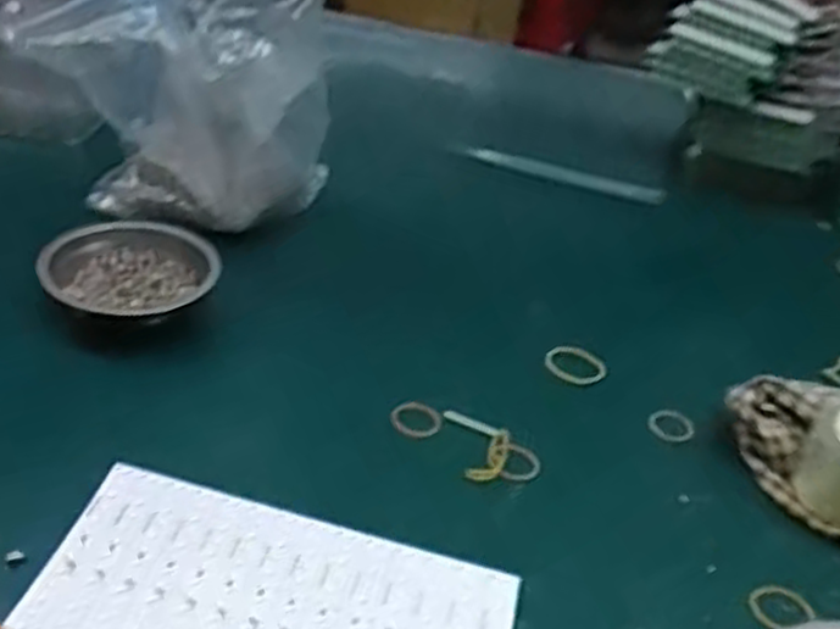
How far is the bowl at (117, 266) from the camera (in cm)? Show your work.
Endpoints: (35, 271), (222, 271)
Actual size ≈ 14.1 cm
Size in pixels = 222 - 35 = 187 px
Focal length ≈ 940 px
Distance from the camera = focal length × actual size / size in pixels = 940 × 14.1 / 187 = 70.9 cm
